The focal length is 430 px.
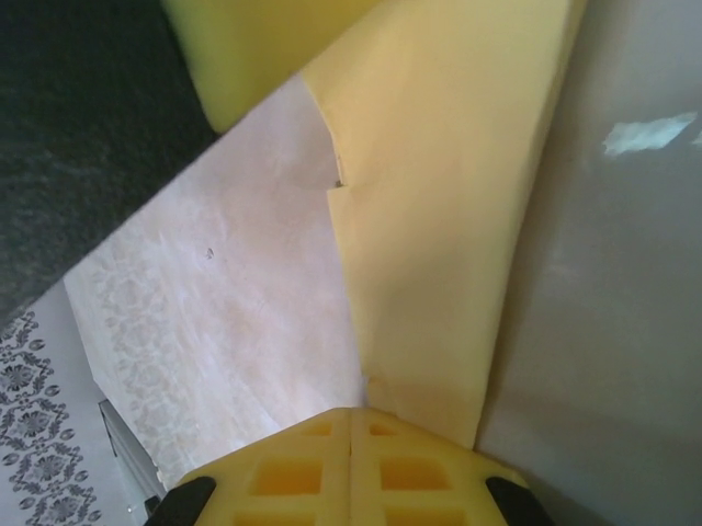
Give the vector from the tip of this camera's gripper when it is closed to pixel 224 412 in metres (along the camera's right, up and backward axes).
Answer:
(-0.050, -0.021, -0.073)

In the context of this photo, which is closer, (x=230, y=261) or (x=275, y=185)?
(x=275, y=185)

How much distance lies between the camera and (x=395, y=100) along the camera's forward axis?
64mm

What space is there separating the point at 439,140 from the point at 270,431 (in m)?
0.110

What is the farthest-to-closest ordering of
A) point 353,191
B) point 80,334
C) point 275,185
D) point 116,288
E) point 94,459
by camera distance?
point 94,459, point 80,334, point 116,288, point 275,185, point 353,191

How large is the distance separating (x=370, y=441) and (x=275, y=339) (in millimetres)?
50

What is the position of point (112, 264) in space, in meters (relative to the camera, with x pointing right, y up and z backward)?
(-0.142, 0.002, -0.255)

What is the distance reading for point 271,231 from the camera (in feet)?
0.343

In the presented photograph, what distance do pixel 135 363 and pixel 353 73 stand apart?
0.877 feet

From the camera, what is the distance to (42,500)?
1.606 ft

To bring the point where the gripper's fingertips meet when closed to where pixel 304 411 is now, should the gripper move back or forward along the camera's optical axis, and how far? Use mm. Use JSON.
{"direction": "forward", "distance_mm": 22}

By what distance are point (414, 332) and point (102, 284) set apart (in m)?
0.287

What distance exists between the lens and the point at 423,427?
80mm

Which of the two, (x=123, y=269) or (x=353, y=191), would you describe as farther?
(x=123, y=269)

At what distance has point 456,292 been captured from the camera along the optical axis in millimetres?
66

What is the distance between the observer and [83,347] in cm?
49.9

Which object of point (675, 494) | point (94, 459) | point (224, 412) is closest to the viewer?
point (675, 494)

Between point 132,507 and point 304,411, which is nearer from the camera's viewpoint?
point 304,411

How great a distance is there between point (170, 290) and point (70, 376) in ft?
1.378

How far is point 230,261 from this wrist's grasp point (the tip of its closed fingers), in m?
0.062

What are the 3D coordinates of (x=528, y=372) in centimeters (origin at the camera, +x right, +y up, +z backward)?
(2.5, -1.5, -6.1)

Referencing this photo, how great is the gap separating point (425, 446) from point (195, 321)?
0.118m

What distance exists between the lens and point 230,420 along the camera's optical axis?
0.163 metres

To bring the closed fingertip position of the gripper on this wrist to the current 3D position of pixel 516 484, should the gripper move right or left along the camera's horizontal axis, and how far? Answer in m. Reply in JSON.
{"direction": "right", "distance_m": 0.023}

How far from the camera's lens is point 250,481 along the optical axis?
64 millimetres

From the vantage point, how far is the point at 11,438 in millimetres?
469

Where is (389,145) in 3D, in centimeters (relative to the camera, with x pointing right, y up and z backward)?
(0.6, 1.9, -6.8)
